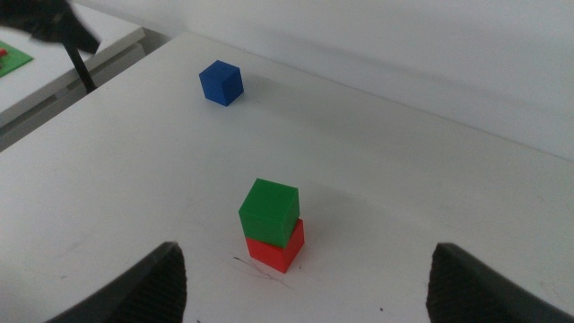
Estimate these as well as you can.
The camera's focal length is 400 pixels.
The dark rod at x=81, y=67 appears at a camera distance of 82.2cm.
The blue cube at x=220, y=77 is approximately 8.0cm in width.
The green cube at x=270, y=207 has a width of 6.1cm.
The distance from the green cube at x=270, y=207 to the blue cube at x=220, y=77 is 33.9cm.
